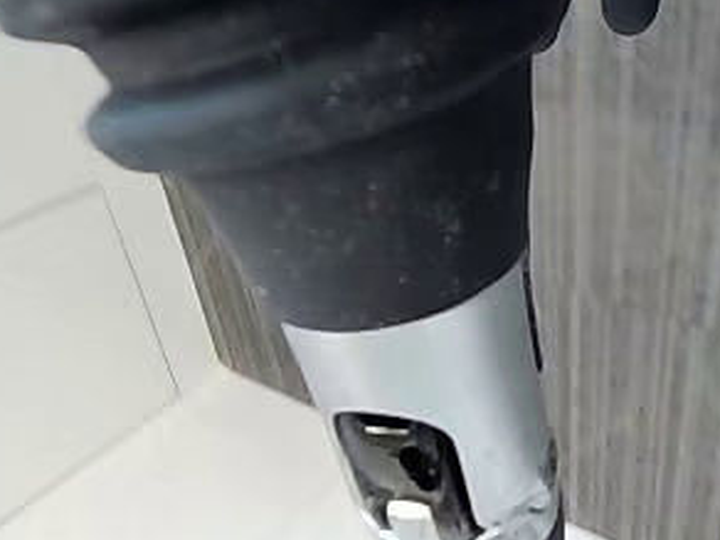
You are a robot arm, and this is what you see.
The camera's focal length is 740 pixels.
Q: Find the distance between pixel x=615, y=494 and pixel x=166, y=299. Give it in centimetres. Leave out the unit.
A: 89.1
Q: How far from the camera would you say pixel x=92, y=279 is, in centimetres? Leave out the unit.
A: 128.5
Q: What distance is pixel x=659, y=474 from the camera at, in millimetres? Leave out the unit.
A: 785
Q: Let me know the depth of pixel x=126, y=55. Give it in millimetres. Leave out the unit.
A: 60
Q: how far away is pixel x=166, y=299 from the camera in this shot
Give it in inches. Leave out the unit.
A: 55.8
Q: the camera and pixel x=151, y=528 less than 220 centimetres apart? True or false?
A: True.
